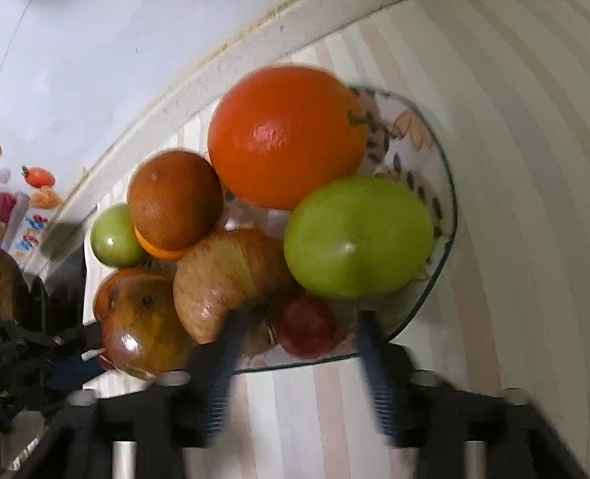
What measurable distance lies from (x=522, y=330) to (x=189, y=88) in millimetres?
300

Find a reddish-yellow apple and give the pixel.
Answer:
(224, 280)

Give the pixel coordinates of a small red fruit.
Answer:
(306,325)

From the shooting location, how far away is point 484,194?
0.126 meters

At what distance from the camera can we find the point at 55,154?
11.52 inches

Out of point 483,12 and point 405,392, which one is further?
point 483,12

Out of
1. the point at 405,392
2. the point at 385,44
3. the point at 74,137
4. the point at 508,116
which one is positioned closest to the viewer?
the point at 405,392

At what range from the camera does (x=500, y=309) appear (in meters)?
0.109

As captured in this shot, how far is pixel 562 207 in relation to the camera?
0.333ft

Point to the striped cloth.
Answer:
[580,198]

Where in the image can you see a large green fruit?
(359, 236)

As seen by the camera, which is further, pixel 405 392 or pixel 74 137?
pixel 74 137

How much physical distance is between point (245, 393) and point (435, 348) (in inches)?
4.35

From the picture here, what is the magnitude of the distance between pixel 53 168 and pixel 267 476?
0.414m

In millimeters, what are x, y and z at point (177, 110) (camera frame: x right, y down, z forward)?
(-115, -125, 274)

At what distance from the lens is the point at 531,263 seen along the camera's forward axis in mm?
106

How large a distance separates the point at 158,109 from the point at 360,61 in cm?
19.4

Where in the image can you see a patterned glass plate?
(428, 158)

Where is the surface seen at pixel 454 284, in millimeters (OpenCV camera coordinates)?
(69, 20, 124)

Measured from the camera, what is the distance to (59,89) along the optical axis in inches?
8.57

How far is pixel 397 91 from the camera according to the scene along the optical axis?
0.168 metres

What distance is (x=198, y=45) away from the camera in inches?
8.84
